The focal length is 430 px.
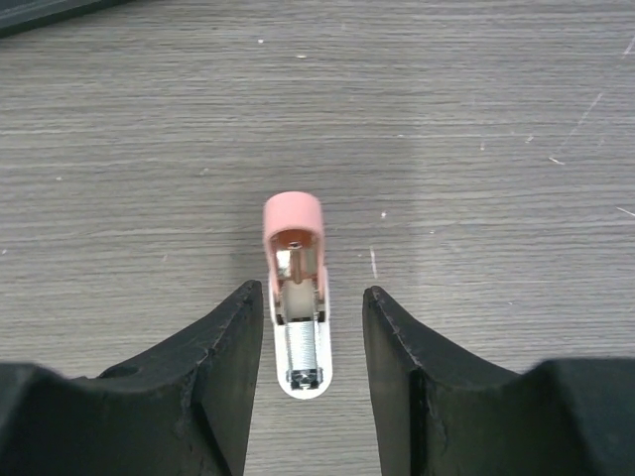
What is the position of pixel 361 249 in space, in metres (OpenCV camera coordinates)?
(0.023, 0.006, 0.220)

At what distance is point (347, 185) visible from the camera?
22.0 cm

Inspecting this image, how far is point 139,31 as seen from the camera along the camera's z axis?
0.21 meters

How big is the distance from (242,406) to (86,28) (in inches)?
8.03

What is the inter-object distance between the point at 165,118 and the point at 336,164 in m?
0.09

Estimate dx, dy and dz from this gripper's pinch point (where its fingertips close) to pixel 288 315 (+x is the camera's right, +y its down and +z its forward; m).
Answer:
(-0.012, 0.017, 0.052)

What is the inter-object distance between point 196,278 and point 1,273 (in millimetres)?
98

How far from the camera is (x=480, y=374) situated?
2.85 inches

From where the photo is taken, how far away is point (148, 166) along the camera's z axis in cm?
21.6

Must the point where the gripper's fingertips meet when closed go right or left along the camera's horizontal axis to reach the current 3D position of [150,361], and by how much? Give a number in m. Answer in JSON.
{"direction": "left", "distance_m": 0.029}

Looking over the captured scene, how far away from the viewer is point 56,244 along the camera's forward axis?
8.45 inches

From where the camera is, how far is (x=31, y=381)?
0.04 m

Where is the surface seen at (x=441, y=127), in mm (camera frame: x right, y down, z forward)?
(64, -57, 222)

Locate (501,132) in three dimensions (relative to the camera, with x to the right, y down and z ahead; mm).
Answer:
(96, -55, 223)

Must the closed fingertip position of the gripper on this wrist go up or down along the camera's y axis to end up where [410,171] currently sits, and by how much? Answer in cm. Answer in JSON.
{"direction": "up", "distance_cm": 5.4}

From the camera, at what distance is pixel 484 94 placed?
22.2 cm

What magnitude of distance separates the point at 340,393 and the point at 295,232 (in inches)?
4.20

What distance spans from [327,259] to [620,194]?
160 mm

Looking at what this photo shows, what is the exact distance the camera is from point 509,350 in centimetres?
22.4

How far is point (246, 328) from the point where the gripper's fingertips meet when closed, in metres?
0.04

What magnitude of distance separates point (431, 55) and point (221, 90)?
0.11 m

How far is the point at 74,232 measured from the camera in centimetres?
21.5
